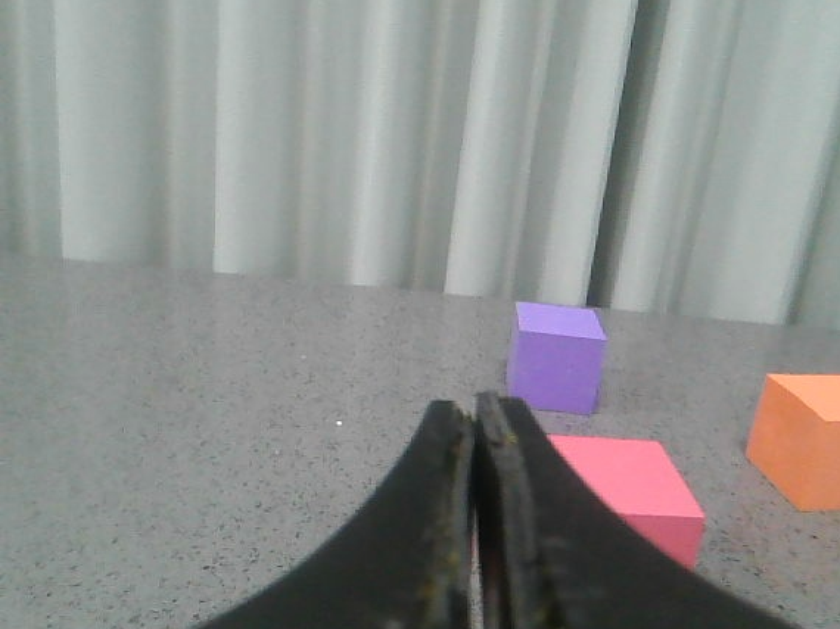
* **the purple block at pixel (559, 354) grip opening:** 6.4cm
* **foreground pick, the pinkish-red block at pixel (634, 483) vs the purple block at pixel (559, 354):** The pinkish-red block
